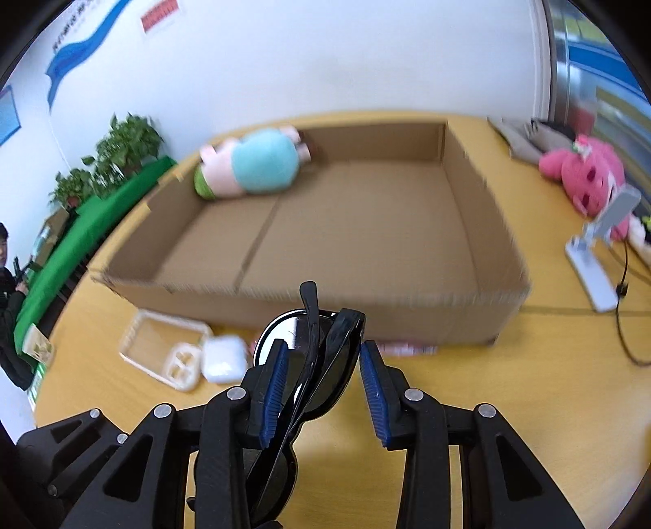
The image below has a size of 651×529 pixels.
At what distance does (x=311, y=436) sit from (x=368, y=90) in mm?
868

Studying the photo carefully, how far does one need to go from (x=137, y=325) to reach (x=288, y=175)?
0.305 meters

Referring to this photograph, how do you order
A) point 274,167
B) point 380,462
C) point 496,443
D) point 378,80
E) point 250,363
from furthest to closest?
point 378,80 → point 274,167 → point 250,363 → point 380,462 → point 496,443

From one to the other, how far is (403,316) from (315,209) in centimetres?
22.1

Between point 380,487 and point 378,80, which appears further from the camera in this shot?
point 378,80

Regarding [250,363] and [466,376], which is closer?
[466,376]

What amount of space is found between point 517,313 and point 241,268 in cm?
30.0

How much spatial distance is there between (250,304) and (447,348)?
0.159 meters

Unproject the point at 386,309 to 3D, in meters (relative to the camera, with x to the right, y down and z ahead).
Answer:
(0.039, 0.018, 0.142)

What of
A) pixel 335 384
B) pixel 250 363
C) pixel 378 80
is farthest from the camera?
pixel 378 80

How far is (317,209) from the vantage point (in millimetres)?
325

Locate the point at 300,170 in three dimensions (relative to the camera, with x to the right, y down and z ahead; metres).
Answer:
(-0.038, -0.194, 0.417)

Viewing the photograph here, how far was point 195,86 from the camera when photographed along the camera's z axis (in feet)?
2.224

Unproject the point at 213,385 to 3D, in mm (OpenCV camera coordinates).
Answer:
(-99, 99, 198)

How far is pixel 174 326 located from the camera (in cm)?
24.9

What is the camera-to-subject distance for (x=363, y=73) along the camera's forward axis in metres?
0.572

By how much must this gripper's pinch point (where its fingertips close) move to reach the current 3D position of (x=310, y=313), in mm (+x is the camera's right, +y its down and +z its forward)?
(-6, -20, -15)

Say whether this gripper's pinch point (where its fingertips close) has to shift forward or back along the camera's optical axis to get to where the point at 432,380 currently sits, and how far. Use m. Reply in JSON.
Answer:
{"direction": "forward", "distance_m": 0.039}

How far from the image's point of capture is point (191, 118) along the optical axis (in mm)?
801

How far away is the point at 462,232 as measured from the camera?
0.822 ft

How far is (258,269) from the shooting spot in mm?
273

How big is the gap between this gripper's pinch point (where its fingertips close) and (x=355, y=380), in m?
0.074

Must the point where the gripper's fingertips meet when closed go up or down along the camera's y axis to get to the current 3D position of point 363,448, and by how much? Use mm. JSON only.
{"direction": "down", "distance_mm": 86}

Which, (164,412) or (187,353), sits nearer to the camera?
(164,412)

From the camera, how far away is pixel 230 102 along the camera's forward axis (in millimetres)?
731

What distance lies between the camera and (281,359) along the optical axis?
0.097 meters

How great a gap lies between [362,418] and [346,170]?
0.359 metres
